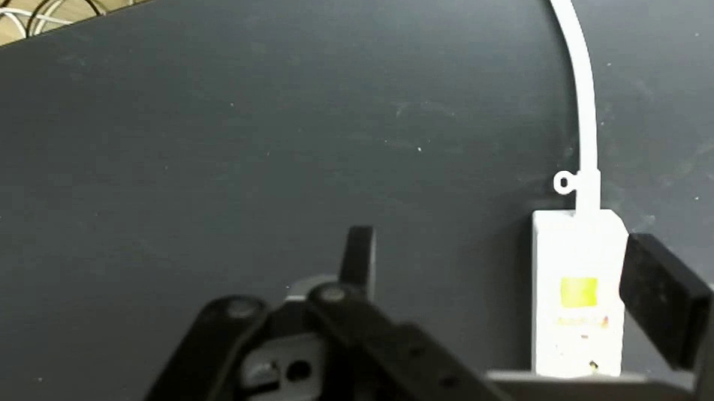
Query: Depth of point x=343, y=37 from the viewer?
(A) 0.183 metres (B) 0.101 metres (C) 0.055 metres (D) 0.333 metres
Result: D
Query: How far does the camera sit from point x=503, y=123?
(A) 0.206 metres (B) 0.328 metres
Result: B
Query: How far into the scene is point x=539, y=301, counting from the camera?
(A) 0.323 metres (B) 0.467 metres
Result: A
